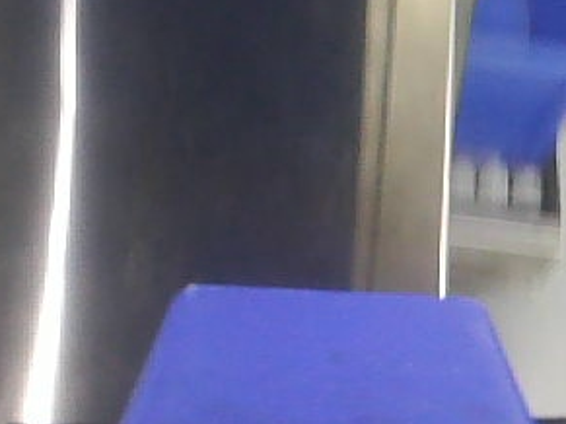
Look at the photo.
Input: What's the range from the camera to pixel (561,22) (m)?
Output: 0.998 m.
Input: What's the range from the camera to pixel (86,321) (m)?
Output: 0.280 m.
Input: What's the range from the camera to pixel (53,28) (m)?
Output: 0.344 m.
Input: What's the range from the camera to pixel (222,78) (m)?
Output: 0.329 m.
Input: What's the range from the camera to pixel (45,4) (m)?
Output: 0.351 m.
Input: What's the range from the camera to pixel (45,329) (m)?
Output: 0.279 m.
